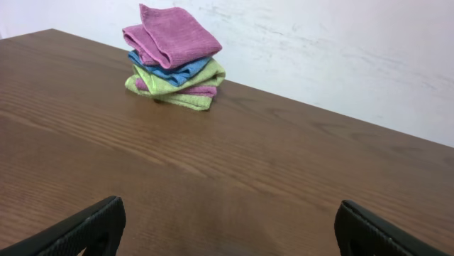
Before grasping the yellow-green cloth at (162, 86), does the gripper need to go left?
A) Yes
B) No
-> A) Yes
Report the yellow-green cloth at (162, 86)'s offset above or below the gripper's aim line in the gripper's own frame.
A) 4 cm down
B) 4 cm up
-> A) 4 cm down
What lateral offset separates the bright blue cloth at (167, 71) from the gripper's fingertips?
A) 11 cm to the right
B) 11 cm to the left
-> B) 11 cm to the left
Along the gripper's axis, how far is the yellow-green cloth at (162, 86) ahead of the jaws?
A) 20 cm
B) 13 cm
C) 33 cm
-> C) 33 cm
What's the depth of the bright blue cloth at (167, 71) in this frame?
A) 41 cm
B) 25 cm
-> A) 41 cm
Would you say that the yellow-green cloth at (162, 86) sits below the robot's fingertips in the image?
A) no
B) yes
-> A) no
